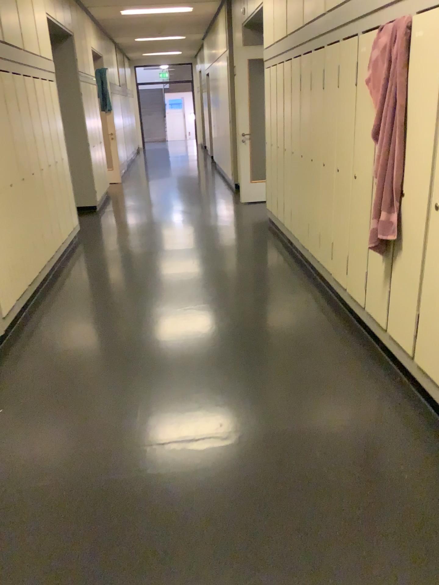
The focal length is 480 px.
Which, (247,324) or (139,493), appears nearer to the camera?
(139,493)

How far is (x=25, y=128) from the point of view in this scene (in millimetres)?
3986

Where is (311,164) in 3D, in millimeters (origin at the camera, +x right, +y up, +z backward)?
(745, 981, -3906)

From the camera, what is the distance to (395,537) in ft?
5.51

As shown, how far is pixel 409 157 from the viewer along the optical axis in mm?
2271

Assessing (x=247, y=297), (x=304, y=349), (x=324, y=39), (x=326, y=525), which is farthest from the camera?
(x=247, y=297)

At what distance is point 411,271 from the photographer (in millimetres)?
2322

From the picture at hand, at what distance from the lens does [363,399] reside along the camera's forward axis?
8.07 ft

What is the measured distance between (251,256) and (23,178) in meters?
2.16

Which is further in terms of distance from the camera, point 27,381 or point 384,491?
point 27,381

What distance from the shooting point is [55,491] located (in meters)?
1.98

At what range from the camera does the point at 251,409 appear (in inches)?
95.8

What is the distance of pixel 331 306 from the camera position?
3.59 meters

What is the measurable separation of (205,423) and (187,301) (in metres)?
1.55

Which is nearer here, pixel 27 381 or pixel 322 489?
pixel 322 489

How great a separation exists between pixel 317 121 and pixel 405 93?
144cm

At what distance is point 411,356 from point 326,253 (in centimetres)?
142

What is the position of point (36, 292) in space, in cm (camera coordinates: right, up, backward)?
(-154, -5, -411)

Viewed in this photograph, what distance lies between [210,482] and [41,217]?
3.03 meters

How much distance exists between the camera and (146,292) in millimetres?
4020

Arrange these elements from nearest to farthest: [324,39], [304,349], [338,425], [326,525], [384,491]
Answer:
[326,525], [384,491], [338,425], [304,349], [324,39]

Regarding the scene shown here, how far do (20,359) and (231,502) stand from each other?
1.84 metres

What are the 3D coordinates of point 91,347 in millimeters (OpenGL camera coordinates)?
(-833, -402, -3174)
